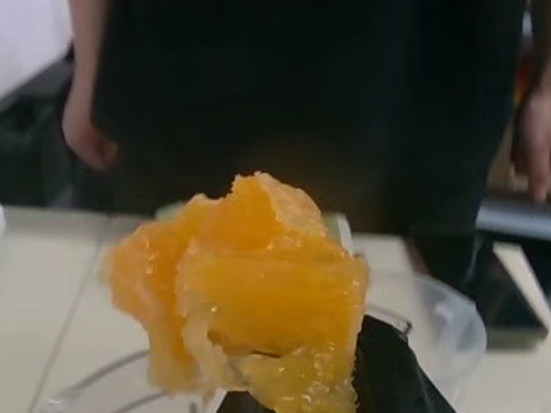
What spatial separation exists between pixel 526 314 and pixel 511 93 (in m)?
0.24

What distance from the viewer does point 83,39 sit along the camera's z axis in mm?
620

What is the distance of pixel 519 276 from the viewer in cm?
57.5

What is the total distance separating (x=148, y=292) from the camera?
87 millimetres

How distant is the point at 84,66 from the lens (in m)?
0.63

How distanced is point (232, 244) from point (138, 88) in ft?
1.84

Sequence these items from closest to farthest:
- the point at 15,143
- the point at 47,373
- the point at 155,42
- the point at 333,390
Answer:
the point at 333,390 < the point at 47,373 < the point at 155,42 < the point at 15,143

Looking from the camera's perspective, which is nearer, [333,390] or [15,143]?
[333,390]

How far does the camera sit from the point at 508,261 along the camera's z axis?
0.59 metres

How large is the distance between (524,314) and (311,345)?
0.48m

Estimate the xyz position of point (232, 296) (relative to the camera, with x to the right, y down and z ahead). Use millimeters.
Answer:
(-5, 10, 75)

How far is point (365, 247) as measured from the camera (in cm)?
61.6

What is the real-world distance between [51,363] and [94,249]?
0.480ft

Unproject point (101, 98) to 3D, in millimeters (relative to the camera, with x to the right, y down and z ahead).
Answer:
(-166, -102, 634)

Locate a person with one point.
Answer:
(304,22)

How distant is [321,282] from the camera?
0.07 metres

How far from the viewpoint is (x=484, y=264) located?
0.58m
